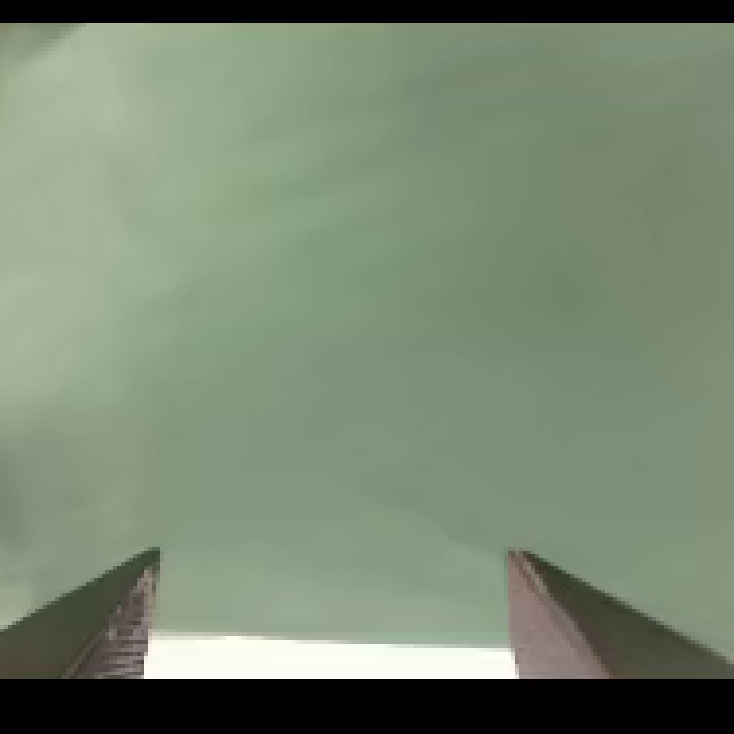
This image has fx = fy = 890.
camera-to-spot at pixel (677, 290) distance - 9.5 inches.
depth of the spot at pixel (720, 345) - 9.3 inches.
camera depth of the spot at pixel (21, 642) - 5.5 inches.
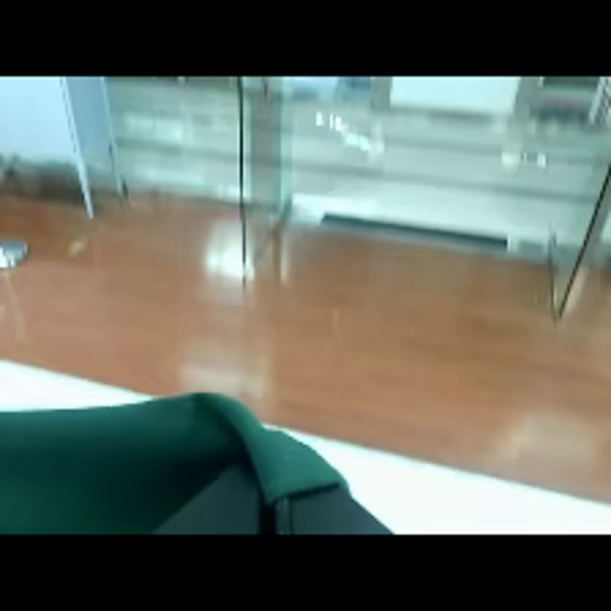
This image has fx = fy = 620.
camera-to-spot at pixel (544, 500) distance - 35.9 inches.
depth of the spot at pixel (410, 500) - 35.3 inches.
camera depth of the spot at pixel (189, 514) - 5.5 inches.
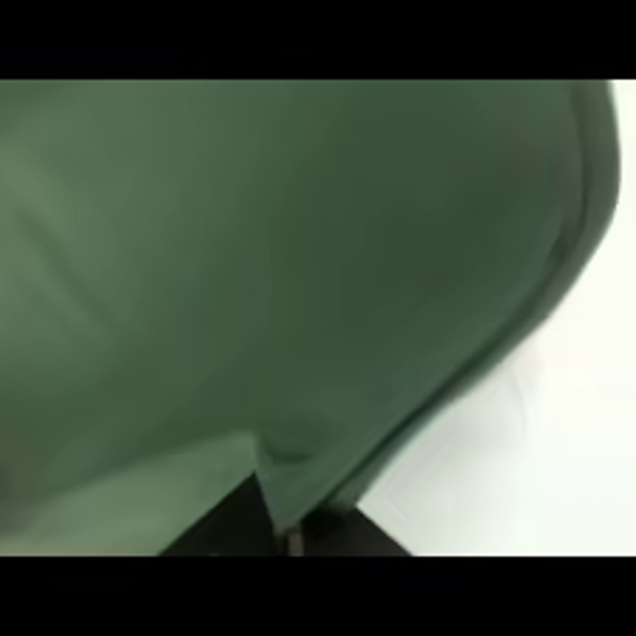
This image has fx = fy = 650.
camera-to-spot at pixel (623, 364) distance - 8.8 inches.
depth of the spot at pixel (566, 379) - 9.4 inches.
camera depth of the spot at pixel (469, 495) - 10.8 inches.
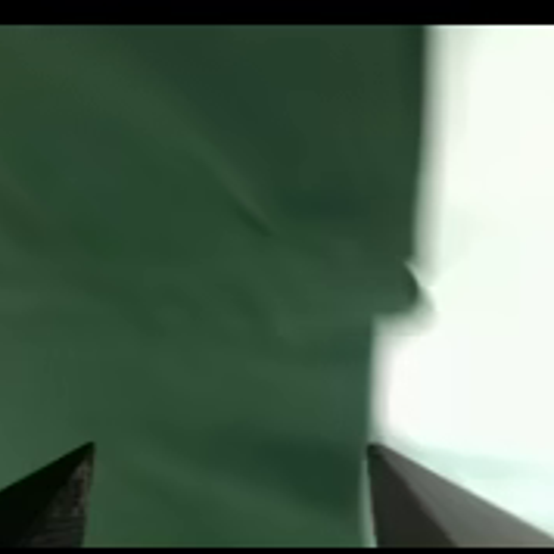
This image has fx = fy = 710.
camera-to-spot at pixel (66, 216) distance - 9.6 inches.
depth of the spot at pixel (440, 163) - 7.7 inches.
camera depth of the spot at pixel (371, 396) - 9.3 inches.
